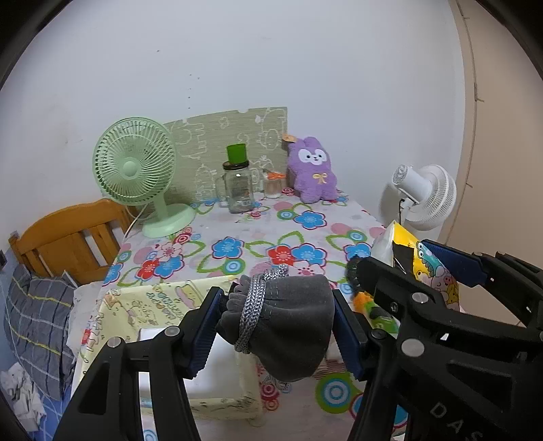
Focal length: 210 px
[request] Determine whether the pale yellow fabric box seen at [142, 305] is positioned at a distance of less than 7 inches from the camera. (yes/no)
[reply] No.
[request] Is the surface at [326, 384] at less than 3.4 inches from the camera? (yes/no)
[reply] No.
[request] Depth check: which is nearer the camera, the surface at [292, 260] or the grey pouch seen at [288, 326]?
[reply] The grey pouch seen at [288, 326].
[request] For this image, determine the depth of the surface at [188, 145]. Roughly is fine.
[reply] About 22 inches.
